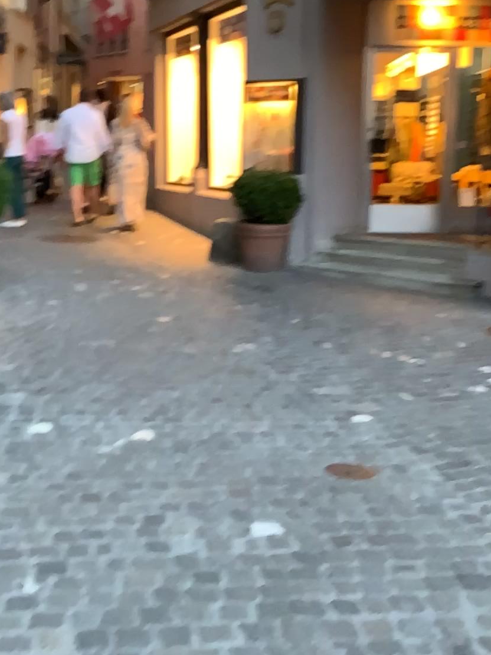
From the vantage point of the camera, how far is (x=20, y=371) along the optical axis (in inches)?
198

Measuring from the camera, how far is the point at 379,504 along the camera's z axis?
3552 millimetres

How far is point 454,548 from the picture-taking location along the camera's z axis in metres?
3.20

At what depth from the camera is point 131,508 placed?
339 centimetres

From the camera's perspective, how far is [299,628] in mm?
2643

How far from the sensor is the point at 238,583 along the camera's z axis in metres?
2.88

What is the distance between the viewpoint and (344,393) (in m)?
5.02

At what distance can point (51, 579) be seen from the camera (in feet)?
9.36

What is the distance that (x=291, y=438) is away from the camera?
4.26 meters

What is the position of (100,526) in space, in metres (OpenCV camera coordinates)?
(-0.48, 0.66, 3.23)
